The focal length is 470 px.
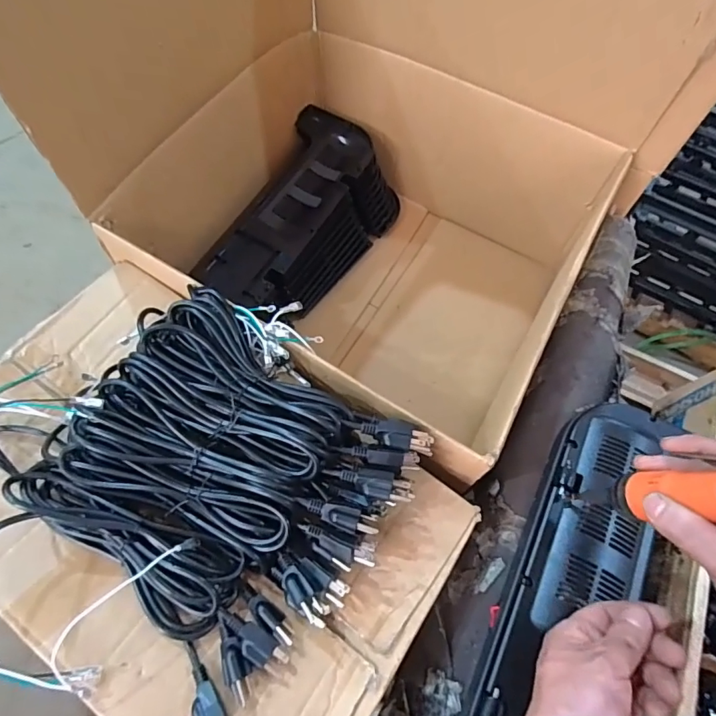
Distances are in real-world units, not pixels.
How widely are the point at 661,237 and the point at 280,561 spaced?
1486 millimetres

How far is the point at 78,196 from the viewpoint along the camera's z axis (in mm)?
564

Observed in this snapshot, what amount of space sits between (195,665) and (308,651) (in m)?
0.103

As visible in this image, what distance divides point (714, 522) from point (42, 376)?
658 mm

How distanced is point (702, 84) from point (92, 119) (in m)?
0.753

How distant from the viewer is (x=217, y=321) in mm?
509

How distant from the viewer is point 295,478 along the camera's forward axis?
1.552 ft

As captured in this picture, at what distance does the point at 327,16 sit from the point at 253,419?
26.87 inches

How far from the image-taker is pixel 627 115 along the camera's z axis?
660 mm

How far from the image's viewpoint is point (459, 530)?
1.600 feet

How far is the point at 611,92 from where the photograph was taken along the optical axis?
2.133ft

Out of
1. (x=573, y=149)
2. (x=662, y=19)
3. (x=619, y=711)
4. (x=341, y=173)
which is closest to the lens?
(x=619, y=711)

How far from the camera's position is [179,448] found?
47.4 cm

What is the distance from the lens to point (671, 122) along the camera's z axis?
649 mm

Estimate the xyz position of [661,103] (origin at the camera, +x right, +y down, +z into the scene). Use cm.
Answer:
(40.3, -33.8, 63.0)

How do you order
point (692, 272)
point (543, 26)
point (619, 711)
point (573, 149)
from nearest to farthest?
1. point (619, 711)
2. point (543, 26)
3. point (573, 149)
4. point (692, 272)

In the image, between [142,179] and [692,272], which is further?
[692,272]

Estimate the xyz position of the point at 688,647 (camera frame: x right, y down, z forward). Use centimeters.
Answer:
(35.5, 31.1, 51.0)

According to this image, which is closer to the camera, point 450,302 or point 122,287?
point 122,287

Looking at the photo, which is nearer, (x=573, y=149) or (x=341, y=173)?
(x=573, y=149)

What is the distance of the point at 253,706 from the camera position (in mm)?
428

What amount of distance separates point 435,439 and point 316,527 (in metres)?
0.149

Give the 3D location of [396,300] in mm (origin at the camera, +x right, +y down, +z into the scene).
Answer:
(74, -110, 904)
